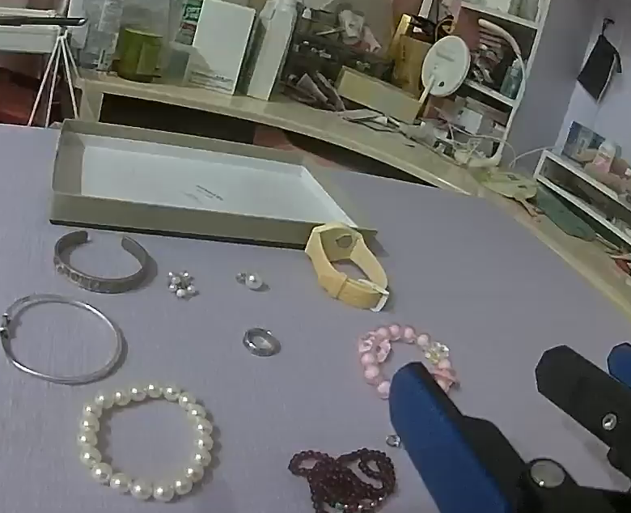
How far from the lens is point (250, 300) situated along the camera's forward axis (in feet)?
1.160

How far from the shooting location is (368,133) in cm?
109.8

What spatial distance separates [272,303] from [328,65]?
1.033 meters

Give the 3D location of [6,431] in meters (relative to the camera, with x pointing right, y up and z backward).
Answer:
(-0.136, -0.084, -0.186)

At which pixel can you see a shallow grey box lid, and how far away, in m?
(188,190), 0.480 m

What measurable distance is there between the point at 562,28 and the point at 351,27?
581 mm

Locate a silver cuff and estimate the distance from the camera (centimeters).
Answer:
[100,264], 32.4 centimeters

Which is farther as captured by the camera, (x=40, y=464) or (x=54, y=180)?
(x=54, y=180)

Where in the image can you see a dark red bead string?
(341,477)

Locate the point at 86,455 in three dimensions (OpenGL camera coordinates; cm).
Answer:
(-9.7, -9.1, -19.3)

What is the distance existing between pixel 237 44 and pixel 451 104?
628mm

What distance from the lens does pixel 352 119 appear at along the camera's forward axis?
113.5 cm

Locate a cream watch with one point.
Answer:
(345, 264)

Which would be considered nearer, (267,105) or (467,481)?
(467,481)

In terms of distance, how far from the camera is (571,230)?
0.975 m

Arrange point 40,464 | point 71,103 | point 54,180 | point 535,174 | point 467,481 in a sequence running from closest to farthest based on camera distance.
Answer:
point 467,481 < point 40,464 < point 54,180 < point 71,103 < point 535,174

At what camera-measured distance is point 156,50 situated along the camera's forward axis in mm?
837

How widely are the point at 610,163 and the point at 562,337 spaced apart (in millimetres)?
717

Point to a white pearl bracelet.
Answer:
[146, 440]

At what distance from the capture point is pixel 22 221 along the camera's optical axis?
0.331m

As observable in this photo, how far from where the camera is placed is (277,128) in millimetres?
989

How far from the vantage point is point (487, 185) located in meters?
1.040

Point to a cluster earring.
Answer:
[181,282]
